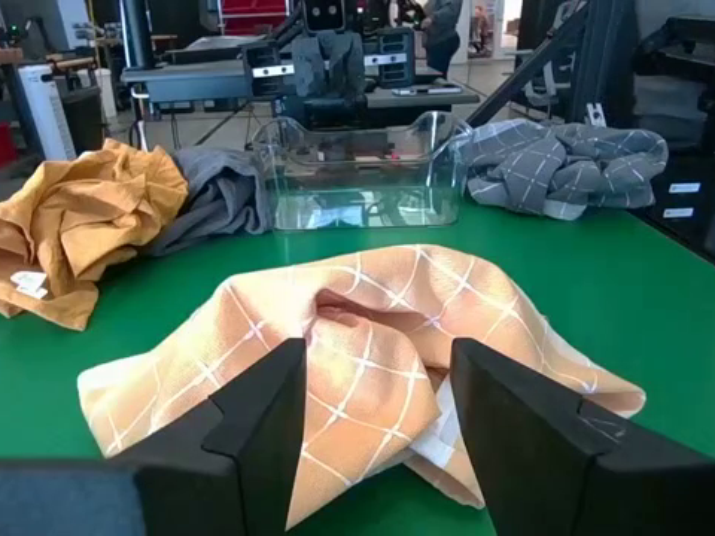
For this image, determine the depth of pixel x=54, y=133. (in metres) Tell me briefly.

Estimated at 2.918 m.

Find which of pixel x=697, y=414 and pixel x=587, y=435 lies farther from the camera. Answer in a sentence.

I think pixel x=697, y=414.

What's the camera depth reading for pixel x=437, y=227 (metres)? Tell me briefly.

0.581 m or so.

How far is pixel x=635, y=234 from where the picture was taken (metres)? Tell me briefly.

Around 0.552 m.

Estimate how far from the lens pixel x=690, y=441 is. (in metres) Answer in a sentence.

I'd say 0.290 m.

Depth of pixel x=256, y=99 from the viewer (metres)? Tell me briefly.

About 0.558 m from the camera.

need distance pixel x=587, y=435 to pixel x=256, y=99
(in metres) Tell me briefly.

0.560 m or so.

